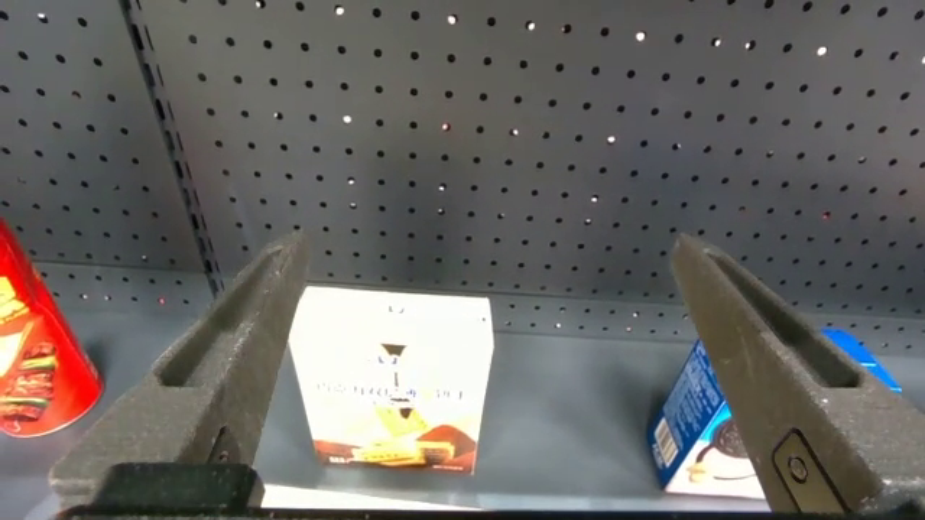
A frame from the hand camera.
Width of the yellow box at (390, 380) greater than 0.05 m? yes
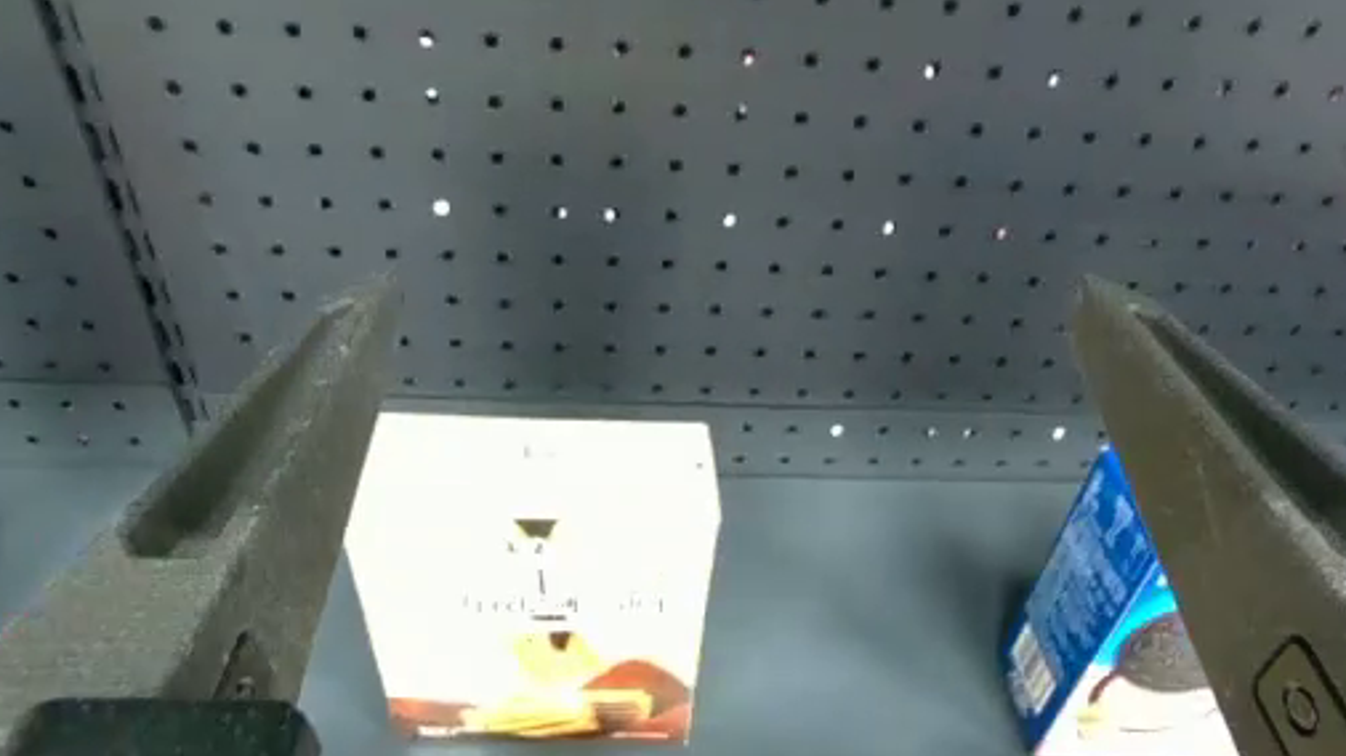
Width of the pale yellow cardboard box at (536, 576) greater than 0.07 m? yes
